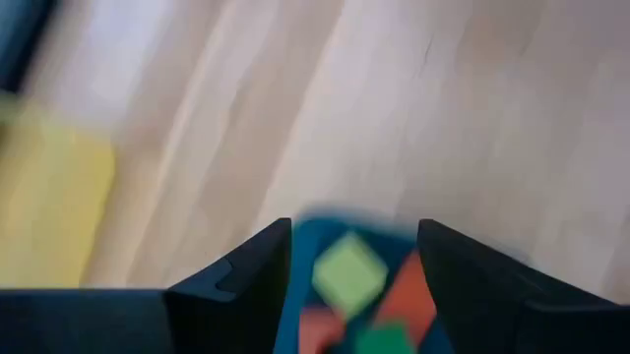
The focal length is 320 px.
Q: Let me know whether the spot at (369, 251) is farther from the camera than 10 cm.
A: yes
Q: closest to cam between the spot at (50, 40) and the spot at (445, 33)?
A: the spot at (445, 33)
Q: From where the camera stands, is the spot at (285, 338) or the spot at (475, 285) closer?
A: the spot at (475, 285)
